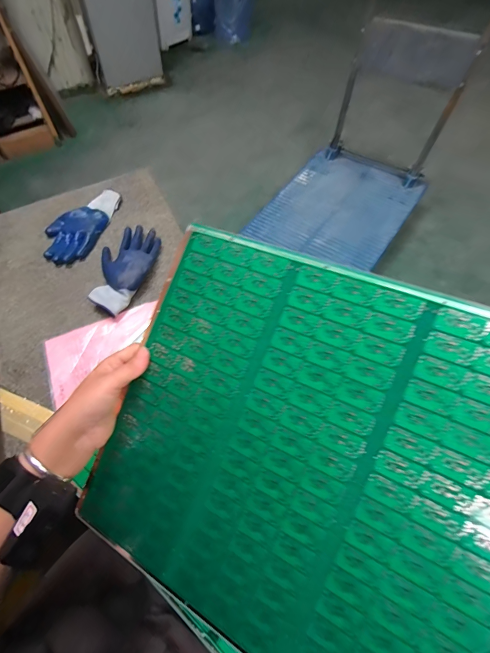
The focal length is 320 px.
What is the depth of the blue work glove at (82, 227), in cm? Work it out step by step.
Edge pixels: (48, 260), (116, 192)
Physical size ≈ 22.0 cm
Size in the image = √((116 − 48)² + (260 − 192)²) = 96 px
Depth = focal length × physical size ÷ size in the image = 320 × 22.0 ÷ 96 = 73.3 cm
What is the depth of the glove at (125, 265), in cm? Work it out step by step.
Edge pixels: (152, 229), (101, 308)
Physical size ≈ 19.1 cm
Size in the image = √((152 − 101)² + (308 − 229)²) = 94 px
Depth = focal length × physical size ÷ size in the image = 320 × 19.1 ÷ 94 = 65.0 cm
